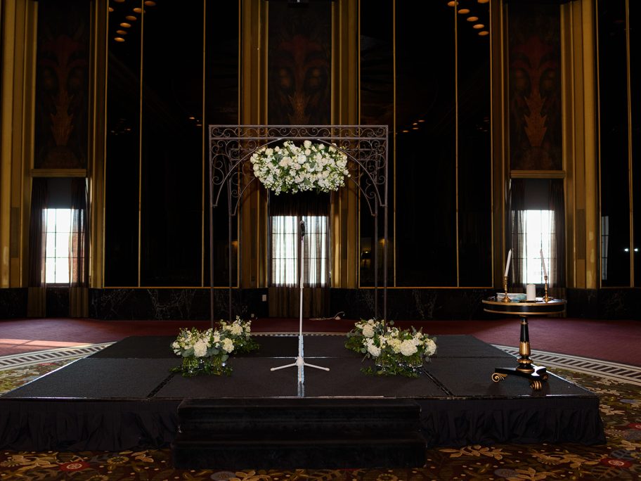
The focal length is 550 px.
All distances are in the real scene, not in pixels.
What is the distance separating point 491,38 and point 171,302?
26.8 ft

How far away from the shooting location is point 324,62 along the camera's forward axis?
10861mm

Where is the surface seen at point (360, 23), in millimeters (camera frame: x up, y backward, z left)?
(4256, -10767, -793)

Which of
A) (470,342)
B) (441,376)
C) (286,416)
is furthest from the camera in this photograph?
(470,342)

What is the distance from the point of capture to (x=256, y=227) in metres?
10.7

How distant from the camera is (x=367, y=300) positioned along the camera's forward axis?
1051 cm

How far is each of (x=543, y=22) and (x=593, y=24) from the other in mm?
931

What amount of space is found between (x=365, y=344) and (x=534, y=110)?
26.3 feet

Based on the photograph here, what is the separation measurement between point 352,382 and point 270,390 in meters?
0.65

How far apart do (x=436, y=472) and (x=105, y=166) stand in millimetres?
9341

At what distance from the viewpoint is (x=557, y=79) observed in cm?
1110

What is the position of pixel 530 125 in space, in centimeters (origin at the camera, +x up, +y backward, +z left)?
(230, -1102, -420)

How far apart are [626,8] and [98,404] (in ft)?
37.1

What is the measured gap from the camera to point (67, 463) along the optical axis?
3.40 metres

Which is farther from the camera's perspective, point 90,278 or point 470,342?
point 90,278

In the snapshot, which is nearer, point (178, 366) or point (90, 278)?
point (178, 366)

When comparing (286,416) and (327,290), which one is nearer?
(286,416)

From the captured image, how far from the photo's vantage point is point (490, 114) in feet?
35.5

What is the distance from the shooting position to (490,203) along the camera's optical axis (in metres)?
10.8

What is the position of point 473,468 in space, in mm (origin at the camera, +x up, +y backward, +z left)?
(-1384, -3336, -928)

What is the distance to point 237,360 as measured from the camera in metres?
5.12

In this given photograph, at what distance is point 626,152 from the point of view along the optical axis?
10443 millimetres

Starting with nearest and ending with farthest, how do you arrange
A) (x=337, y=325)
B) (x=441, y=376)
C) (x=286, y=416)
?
1. (x=286, y=416)
2. (x=441, y=376)
3. (x=337, y=325)
